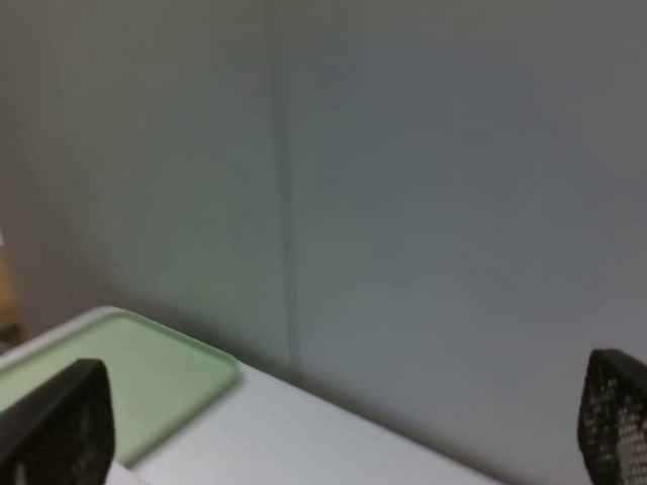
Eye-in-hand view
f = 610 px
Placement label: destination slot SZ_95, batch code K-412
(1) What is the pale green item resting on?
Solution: It is resting on the white surface.
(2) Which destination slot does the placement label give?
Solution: The label gives destination slot SZ_95.
(3) how far is the spot at (x=175, y=243) from the spot at (x=606, y=97) in real life
Solution: approximately 51.5 centimetres
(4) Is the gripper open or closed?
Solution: The gripper is open, with its fingers wide apart.
(5) How much distance separates the camera from the spot at (x=467, y=421)?
Solution: approximately 57.5 centimetres
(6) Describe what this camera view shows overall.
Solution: The view shows a white surface in front of plain grey panels, with a pale green, tray-like item with rounded corners at the left. Dark textured gripper fingers show at the lower left and right edges. The picture is somewhat blurry, and a small brownish patch is visible at the far left.
(7) Report the depth value at the tray located at (x=152, y=374).
Solution: approximately 73.0 centimetres
